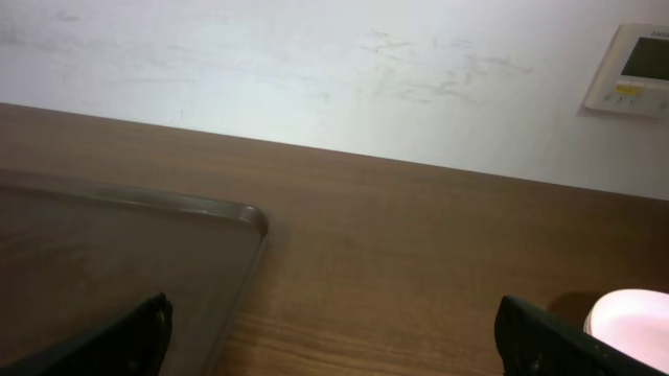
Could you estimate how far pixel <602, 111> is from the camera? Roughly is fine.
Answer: 54 cm
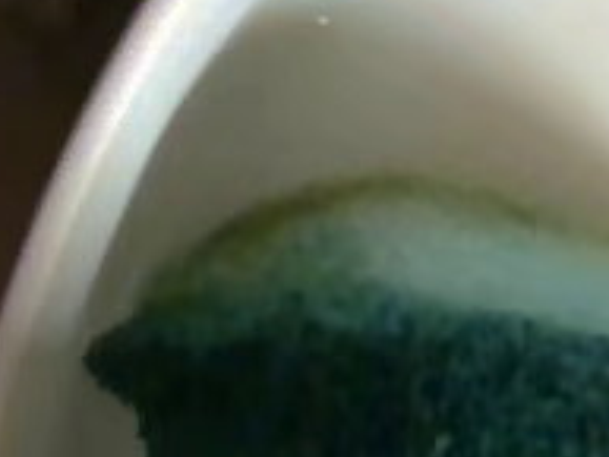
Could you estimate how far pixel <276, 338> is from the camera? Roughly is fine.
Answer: 7 cm
